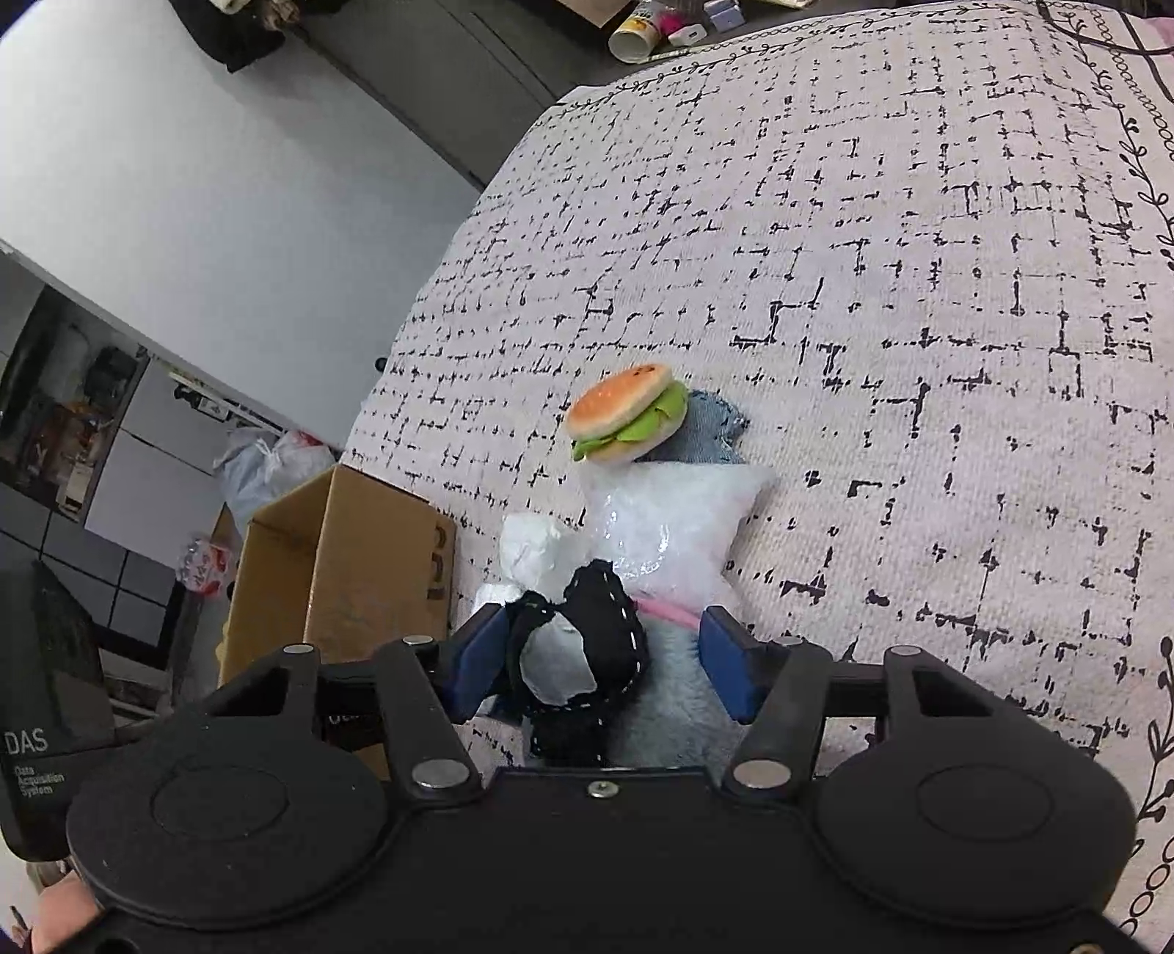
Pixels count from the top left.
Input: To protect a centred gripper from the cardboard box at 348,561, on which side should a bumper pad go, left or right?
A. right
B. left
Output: B.
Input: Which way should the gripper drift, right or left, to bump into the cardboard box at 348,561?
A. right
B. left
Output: B.
